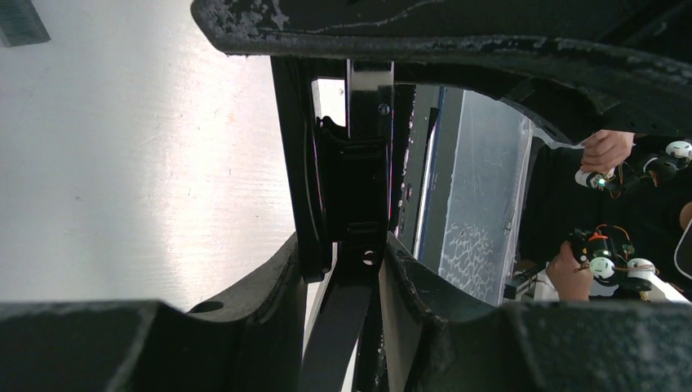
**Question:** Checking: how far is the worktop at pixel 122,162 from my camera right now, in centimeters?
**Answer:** It's 15.9 cm away.

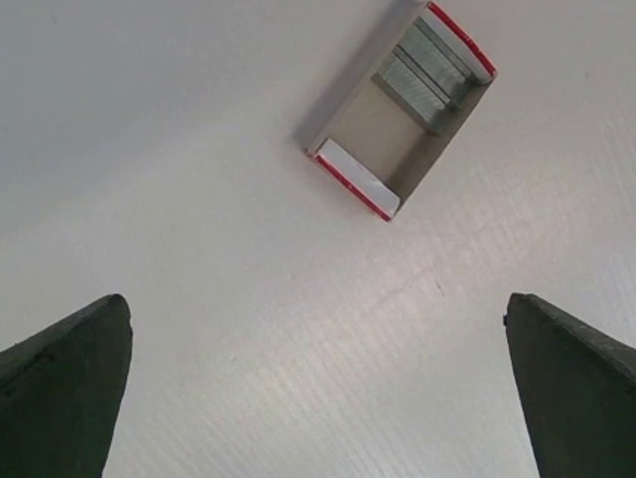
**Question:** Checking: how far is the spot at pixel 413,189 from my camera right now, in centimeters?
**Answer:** It's 23.1 cm away.

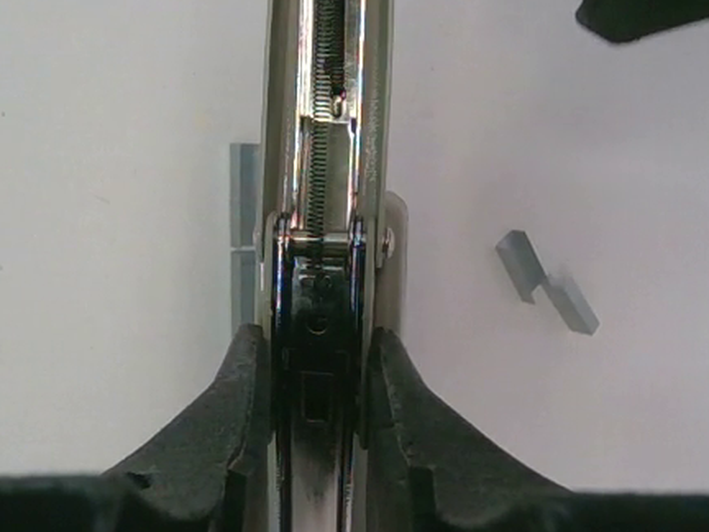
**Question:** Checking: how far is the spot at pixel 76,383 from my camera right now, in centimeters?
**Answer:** It's 21.9 cm away.

